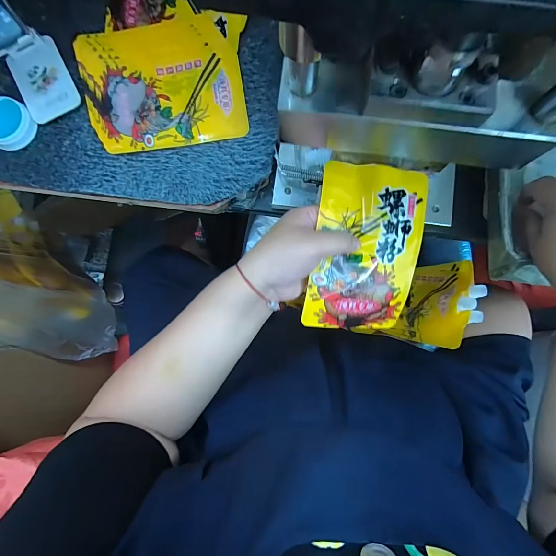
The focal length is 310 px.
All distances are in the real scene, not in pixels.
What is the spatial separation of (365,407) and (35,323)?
0.665 metres

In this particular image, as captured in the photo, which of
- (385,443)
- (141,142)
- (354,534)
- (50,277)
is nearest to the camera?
(354,534)

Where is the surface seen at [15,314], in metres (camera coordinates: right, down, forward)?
(-0.509, 0.072, 0.607)

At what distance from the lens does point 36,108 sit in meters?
0.397

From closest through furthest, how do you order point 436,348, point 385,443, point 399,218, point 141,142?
point 385,443, point 399,218, point 141,142, point 436,348

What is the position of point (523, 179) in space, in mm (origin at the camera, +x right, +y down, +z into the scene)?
(291, -117, 373)

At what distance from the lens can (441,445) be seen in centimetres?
30.8

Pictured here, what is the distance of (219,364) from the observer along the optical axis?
332 millimetres

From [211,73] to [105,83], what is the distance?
13.0 centimetres

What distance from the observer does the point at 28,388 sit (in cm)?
59.5

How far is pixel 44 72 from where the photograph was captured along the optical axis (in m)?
0.401

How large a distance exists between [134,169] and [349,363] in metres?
0.368

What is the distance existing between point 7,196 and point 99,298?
277 millimetres

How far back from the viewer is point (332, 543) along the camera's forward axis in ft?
0.681

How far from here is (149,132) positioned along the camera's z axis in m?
0.392

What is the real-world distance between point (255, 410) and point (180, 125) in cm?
35.2

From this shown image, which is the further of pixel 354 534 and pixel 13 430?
pixel 13 430

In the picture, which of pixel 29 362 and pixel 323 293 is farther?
pixel 29 362

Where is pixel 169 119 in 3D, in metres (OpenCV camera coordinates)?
(-0.135, -0.197, 0.396)

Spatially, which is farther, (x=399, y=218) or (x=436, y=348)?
(x=436, y=348)

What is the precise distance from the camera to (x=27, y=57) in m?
0.402

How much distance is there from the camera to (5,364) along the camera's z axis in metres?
0.566

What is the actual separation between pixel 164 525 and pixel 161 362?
0.139m
